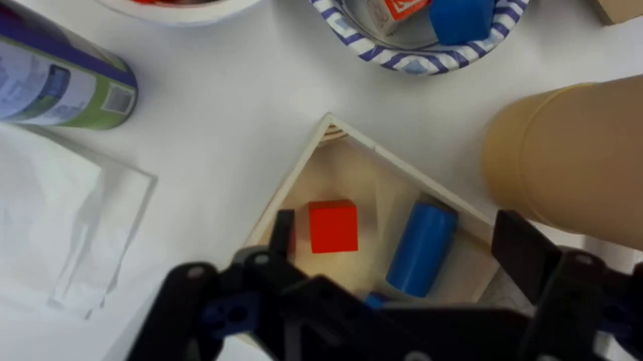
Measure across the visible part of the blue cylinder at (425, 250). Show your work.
Actual size ≈ 3.2 cm
Endpoints: (400, 240), (445, 258)
Apparent size = √((445 - 400)² + (258 - 240)²) = 48 px
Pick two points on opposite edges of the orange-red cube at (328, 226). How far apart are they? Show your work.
Actual size ≈ 3.2 cm
Endpoints: (308, 228), (357, 225)
Apparent size = √((357 - 308)² + (228 - 225)²) = 49 px
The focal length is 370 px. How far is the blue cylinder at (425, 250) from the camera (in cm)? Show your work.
Distance from the camera = focal length × actual size / apparent size = 370 × 3.2 / 48 = 24.7 cm
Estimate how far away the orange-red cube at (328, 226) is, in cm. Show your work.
Distance from the camera = focal length × actual size / apparent size = 370 × 3.2 / 49 = 24.2 cm
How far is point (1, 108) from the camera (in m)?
0.143
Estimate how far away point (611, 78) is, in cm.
27.7
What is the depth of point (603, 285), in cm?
10.5
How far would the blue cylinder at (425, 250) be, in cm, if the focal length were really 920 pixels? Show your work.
Distance from the camera = focal length × actual size / apparent size = 920 × 3.2 / 48 = 61.3 cm
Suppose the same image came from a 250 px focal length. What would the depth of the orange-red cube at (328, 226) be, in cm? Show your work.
Distance from the camera = focal length × actual size / apparent size = 250 × 3.2 / 49 = 16.3 cm
